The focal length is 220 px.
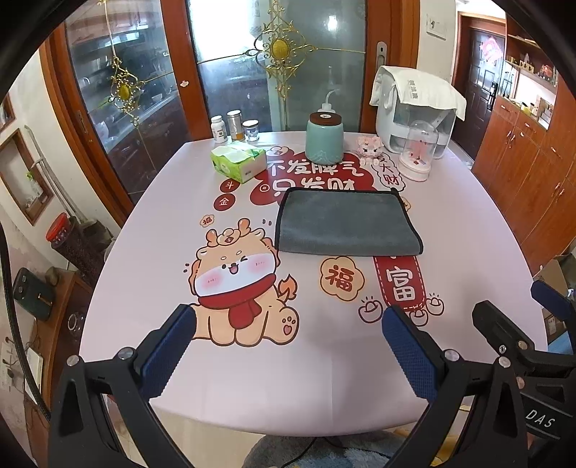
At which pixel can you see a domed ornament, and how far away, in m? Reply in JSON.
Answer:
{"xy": [419, 151], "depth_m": 0.505}

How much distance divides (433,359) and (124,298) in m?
0.520

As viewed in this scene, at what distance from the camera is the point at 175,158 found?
0.722 metres

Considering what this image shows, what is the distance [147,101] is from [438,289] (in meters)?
1.204

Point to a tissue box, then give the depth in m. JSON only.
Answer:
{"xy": [239, 163], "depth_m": 0.529}

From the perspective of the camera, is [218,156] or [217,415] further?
[218,156]

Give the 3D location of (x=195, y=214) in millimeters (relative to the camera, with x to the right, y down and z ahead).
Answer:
(-224, -73, 514)

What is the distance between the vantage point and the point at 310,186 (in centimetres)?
54.8

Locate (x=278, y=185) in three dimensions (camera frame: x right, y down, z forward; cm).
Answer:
(-2.1, -14.9, 55.6)

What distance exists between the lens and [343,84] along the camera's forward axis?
0.642 metres

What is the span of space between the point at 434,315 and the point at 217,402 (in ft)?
1.294

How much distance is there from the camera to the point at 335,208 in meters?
0.482

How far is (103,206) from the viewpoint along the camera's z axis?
106.4 centimetres

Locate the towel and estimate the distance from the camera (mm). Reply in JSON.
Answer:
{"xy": [345, 223], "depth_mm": 453}

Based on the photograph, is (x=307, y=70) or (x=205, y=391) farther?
(x=307, y=70)

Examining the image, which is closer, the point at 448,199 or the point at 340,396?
the point at 340,396

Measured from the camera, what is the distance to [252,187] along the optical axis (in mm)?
560

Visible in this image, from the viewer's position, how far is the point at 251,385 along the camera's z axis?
283 mm

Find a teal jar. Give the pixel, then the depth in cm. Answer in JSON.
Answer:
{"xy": [324, 138], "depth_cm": 53.5}

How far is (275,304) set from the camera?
36.4cm

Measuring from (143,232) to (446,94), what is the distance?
96.8cm

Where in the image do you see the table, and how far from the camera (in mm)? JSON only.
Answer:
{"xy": [468, 216], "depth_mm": 461}
